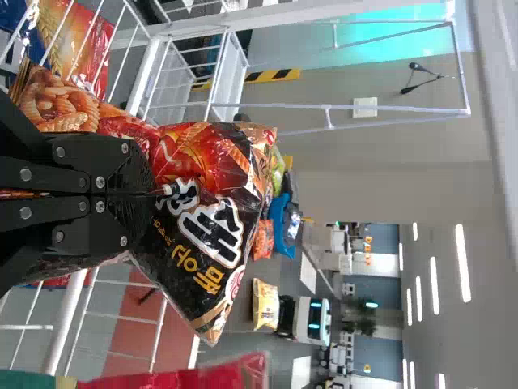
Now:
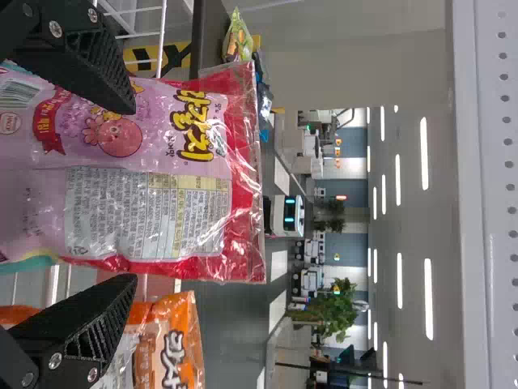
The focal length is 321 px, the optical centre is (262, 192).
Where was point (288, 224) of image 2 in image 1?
[313, 331]
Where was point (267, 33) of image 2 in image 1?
[299, 154]
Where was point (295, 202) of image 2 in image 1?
[321, 306]
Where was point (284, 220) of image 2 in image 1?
[308, 325]
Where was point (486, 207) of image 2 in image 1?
out of view
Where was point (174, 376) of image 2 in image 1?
out of view
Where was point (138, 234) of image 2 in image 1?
out of view
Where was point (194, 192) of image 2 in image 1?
out of view
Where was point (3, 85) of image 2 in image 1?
out of view
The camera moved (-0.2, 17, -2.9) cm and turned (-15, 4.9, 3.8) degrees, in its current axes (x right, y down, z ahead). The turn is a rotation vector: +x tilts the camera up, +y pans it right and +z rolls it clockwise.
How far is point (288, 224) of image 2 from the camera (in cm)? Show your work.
In image 1: (313, 331)
Lens distortion: small
Without the rotation = (313, 331) rotated by (15, -4.9, -3.8) degrees = (288, 236)
Parallax in y = 236 - 224 = 12 px
Pixels from centre = 236 - 192 = 44 px
Depth = (focal length * move down - pixels from centre * move ahead) / parallax = (321 * 17 - 44 * (-2.9)) / 12 = (5457 - (-127.6)) / 12 = 5584.6 / 12 = 465.4 cm
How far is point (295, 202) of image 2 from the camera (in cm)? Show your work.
In image 1: (321, 306)
Lens distortion: small
Without the rotation = (321, 306) rotated by (15, -4.9, -3.8) degrees = (295, 214)
Parallax in y = 214 - 202 = 12 px
Pixels from centre = 214 - 192 = 22 px
Depth = (focal length * move down - pixels from centre * move ahead) / parallax = (321 * 17 - 22 * (-2.9)) / 12 = (5457 - (-63.8)) / 12 = 5520.8 / 12 = 460.1 cm
